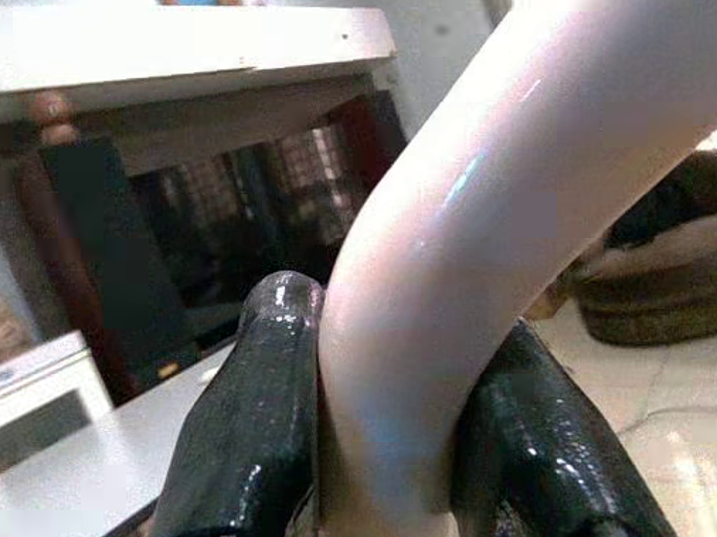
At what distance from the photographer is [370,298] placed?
6.4 centimetres

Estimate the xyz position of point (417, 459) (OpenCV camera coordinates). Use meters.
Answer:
(0.007, 0.023, 0.071)

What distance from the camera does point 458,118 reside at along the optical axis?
0.210 ft

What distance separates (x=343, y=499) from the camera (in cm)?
7.5

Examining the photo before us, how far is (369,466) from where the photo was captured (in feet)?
0.238

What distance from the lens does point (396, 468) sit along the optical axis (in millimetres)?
72

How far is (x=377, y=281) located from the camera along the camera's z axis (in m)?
0.064

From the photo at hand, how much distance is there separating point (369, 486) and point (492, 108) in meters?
0.048

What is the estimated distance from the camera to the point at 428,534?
0.076 metres

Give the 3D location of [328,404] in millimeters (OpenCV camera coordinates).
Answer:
(-4, 16, 69)

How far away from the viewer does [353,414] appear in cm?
6.9

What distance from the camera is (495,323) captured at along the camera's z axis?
0.210 ft

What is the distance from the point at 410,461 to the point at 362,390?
0.012m

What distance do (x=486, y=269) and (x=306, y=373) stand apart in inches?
0.95

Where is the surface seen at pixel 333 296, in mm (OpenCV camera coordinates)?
(-3, 3, 69)
